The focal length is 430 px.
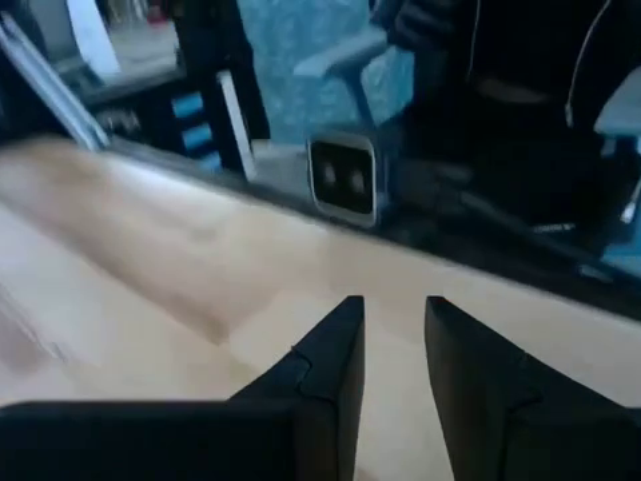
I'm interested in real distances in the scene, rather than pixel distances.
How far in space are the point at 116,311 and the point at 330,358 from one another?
17.2cm

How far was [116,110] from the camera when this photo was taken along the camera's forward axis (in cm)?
55.0

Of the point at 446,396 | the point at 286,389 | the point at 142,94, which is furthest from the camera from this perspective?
the point at 142,94

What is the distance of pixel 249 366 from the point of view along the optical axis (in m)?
0.169

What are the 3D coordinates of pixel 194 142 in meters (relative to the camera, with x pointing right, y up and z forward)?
(-0.173, 0.136, 0.620)

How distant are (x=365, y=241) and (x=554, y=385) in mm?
169

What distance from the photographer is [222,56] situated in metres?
0.641

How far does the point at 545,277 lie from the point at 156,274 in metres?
0.191

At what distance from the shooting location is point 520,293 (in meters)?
0.176

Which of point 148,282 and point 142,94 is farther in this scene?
point 142,94

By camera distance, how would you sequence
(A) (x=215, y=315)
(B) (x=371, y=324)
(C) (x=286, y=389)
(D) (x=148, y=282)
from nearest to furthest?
(C) (x=286, y=389), (B) (x=371, y=324), (A) (x=215, y=315), (D) (x=148, y=282)

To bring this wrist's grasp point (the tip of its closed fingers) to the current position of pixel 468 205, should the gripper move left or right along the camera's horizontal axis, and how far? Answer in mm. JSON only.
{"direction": "right", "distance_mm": 48}

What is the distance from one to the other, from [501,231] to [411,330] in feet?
0.214

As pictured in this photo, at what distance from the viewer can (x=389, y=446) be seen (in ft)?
0.429

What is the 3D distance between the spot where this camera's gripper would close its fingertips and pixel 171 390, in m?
0.102

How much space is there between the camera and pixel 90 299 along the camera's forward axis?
0.735ft

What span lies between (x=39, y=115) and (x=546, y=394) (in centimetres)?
55.1

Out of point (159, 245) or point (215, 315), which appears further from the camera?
point (159, 245)

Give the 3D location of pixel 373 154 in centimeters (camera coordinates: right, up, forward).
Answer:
(2.5, 4.0, 19.9)

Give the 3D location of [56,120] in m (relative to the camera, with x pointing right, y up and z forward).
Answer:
(-0.277, 0.126, 0.482)

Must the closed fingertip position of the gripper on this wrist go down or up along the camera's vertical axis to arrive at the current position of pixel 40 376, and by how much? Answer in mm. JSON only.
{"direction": "down", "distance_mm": 35}

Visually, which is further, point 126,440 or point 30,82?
point 30,82

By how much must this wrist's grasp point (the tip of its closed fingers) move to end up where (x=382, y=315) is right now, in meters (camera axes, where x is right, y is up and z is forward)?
(0.006, -0.012, 0.071)

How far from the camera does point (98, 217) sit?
306 millimetres

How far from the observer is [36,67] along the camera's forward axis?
442 mm

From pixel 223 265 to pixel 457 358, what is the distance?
17.1 cm

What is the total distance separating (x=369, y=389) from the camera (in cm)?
15.0
